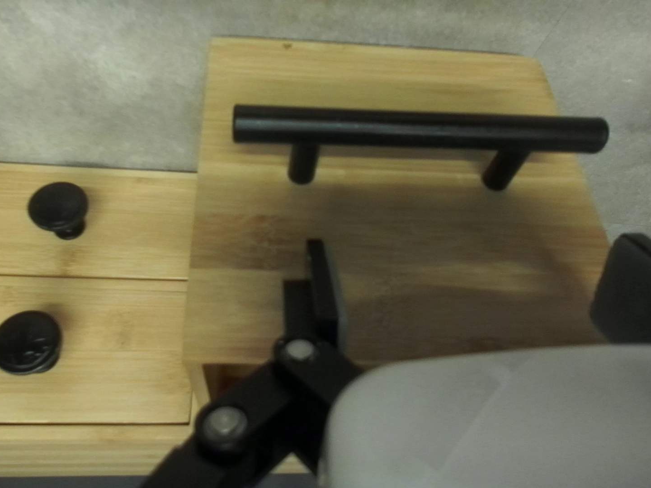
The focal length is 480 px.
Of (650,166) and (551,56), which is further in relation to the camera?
(650,166)

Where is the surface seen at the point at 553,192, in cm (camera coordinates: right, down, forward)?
(8.9, -2.0, 19.8)

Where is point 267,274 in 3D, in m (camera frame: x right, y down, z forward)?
(-0.020, 0.010, 0.162)

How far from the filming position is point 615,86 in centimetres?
27.3

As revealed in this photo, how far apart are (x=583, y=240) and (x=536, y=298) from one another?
3.5cm

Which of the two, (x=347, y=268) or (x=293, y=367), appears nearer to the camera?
(x=293, y=367)

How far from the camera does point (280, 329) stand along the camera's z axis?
153mm

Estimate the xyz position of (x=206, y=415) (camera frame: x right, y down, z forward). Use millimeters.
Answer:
(-24, 35, 97)

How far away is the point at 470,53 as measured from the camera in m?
0.231

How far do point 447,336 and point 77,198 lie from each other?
0.205 m

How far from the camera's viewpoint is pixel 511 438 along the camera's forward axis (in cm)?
7.3

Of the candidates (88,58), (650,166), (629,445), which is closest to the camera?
(629,445)

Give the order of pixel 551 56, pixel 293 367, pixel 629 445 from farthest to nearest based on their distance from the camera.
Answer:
1. pixel 551 56
2. pixel 293 367
3. pixel 629 445

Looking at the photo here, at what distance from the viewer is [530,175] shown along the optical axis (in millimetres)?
200

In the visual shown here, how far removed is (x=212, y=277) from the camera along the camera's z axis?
159mm

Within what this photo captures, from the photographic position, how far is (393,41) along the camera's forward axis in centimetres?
23.7

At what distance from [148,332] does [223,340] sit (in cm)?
11.9

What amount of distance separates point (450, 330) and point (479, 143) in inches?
2.48

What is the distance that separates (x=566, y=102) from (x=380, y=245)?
6.86 inches

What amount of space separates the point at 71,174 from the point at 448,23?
0.228 metres

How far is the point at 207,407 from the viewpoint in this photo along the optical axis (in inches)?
3.95

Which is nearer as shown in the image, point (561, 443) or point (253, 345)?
point (561, 443)

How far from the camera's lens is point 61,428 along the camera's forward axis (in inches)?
8.64
